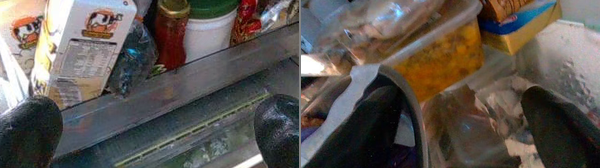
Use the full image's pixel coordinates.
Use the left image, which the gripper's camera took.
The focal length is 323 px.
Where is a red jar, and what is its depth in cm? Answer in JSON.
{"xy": [170, 28], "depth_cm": 37.7}
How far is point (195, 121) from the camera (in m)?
0.498
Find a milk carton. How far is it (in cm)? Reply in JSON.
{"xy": [84, 28], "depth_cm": 30.7}
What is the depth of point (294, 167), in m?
0.078
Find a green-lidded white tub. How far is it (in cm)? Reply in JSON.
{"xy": [214, 13], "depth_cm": 39.8}
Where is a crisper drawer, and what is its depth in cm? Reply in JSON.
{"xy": [182, 147], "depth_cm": 47.8}
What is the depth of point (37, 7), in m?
0.356
